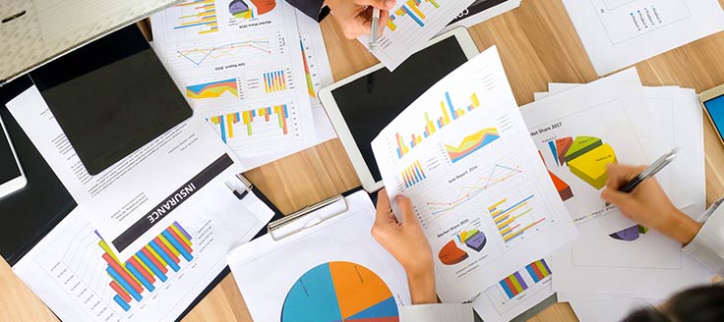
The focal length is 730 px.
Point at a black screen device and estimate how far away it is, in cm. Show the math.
Pixel: (111, 97)
Edge pixels: (40, 91), (190, 107)
Size in the image = √((190 − 40)² + (107 − 91)²) = 151 px
Real size ≈ 22.1 cm
Distance = focal length × real size ÷ size in the image = 730 × 22.1 ÷ 151 = 106.8 cm
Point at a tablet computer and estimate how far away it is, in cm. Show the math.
Pixel: (389, 96)
Edge pixels: (341, 141), (463, 27)
Size in the image = √((463 − 341)² + (141 − 27)²) = 167 px
Real size ≈ 25.4 cm
Distance = focal length × real size ÷ size in the image = 730 × 25.4 ÷ 167 = 111.0 cm
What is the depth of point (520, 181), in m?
1.041
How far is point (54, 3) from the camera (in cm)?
101.3
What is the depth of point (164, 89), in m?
1.097
